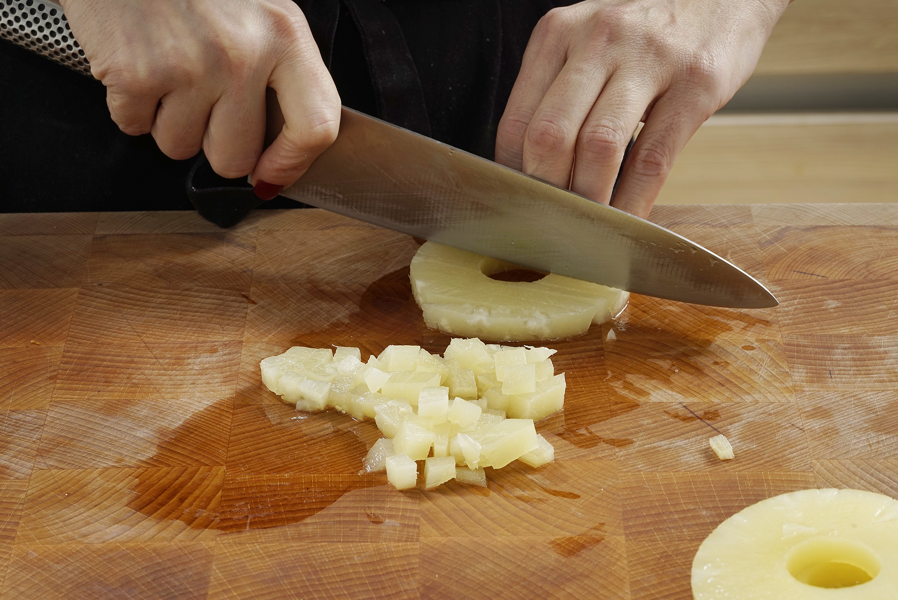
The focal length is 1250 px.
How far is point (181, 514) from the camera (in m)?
0.426
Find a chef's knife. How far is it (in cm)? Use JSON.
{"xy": [511, 216], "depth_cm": 49.9}
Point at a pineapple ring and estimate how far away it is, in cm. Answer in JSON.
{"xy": [504, 301], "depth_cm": 50.1}
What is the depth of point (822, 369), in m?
0.476
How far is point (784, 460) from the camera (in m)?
0.442
